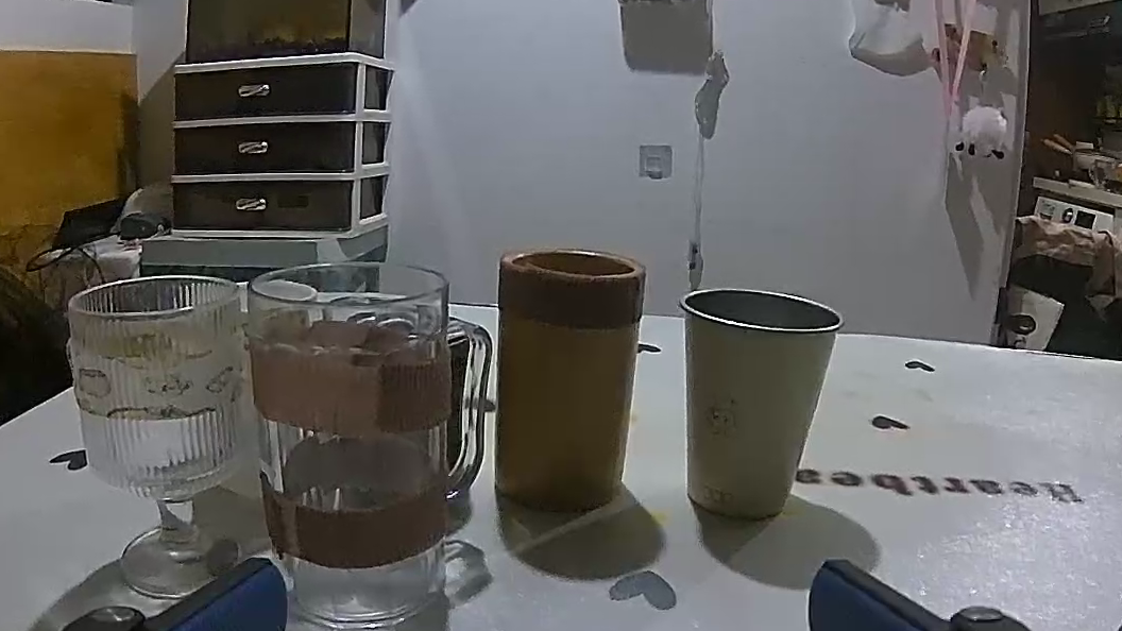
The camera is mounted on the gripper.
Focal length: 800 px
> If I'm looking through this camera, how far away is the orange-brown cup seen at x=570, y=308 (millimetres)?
348 millimetres
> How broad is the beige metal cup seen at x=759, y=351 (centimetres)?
6.1 centimetres
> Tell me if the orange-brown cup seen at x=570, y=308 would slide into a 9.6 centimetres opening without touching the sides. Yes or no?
Yes
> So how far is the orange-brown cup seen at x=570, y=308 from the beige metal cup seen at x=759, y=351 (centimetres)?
8.5 centimetres
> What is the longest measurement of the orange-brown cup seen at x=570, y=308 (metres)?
0.128 metres
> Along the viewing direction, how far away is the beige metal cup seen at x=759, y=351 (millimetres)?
341 millimetres
